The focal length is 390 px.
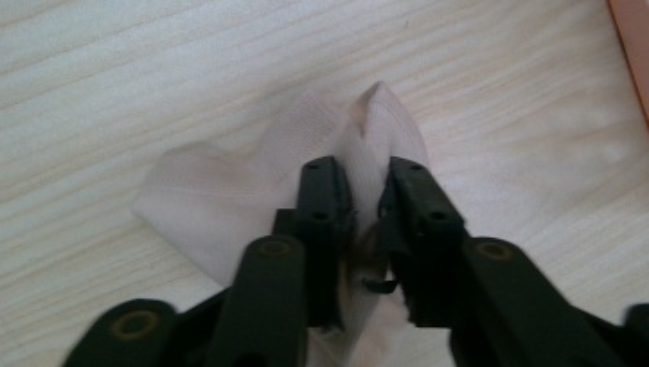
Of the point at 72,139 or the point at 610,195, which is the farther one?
the point at 610,195

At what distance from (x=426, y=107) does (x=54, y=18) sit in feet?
0.445

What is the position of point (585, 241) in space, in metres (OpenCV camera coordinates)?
(0.109, 0.024, 0.161)

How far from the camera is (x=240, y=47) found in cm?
13.9

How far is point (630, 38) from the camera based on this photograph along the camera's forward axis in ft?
0.475

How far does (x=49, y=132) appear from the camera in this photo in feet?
0.448

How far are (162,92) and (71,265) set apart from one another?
0.071 metres

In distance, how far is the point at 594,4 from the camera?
0.149m

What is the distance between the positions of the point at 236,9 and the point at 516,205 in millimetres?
131

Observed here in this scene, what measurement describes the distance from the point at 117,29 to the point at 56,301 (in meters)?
0.101

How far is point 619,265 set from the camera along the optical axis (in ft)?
0.539

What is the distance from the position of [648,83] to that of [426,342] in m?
0.133

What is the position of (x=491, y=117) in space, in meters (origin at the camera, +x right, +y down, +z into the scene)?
(0.065, -0.026, 0.151)

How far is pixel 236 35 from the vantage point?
0.138 meters

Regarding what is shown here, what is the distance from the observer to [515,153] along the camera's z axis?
6.04 inches

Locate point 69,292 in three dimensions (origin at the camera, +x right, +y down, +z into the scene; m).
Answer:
(-0.094, 0.040, 0.144)

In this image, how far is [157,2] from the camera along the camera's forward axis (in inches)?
5.30

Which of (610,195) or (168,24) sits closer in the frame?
(168,24)

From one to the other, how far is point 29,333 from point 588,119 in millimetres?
230

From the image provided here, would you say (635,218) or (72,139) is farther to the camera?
(635,218)

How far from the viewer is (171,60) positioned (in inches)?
5.41
